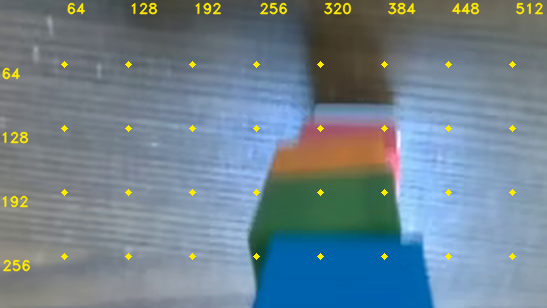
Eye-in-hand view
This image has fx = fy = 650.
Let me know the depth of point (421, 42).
~197 millimetres
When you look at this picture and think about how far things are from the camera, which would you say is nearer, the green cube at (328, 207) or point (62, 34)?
The green cube at (328, 207)
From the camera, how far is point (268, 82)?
~206 millimetres
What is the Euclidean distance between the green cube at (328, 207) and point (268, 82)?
~81 millimetres
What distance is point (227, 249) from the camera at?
~228 millimetres
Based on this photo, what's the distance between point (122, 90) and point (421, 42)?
~96 millimetres
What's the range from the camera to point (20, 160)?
~225 millimetres
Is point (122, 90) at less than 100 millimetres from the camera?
No
